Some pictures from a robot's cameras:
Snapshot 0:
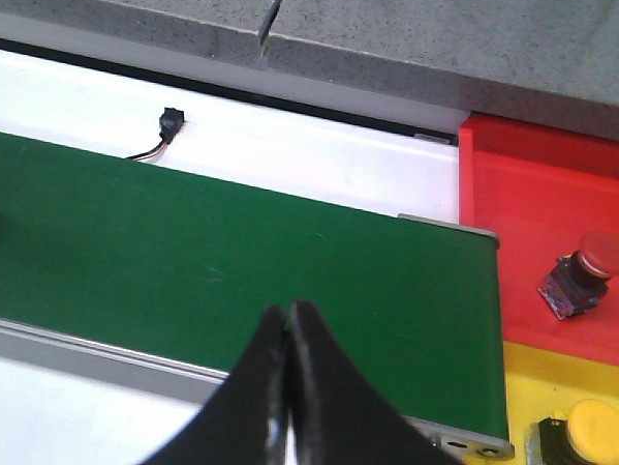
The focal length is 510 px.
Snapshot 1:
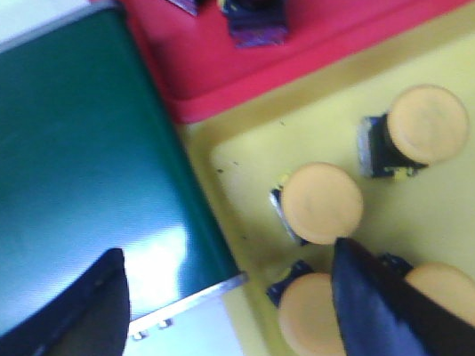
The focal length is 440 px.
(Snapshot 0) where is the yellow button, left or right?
right
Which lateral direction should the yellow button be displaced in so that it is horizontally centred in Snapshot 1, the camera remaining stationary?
left
